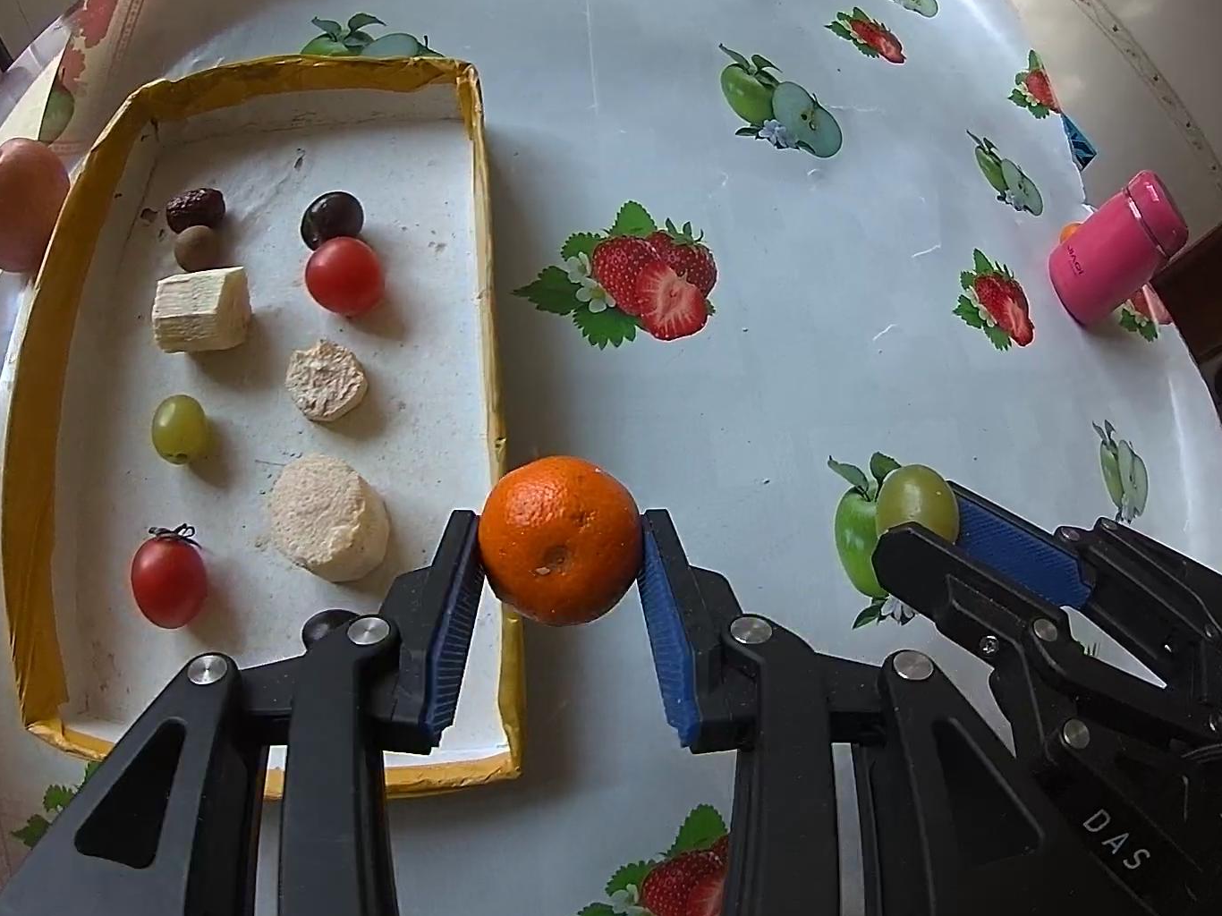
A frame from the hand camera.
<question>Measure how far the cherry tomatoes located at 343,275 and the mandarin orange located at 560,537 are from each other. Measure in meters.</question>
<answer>0.140 m.</answer>
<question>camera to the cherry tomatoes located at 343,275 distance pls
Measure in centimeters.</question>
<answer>19.3 cm.</answer>
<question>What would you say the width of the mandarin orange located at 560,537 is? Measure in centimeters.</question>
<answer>3.3 cm.</answer>
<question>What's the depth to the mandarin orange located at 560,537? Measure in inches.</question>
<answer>4.0 in.</answer>
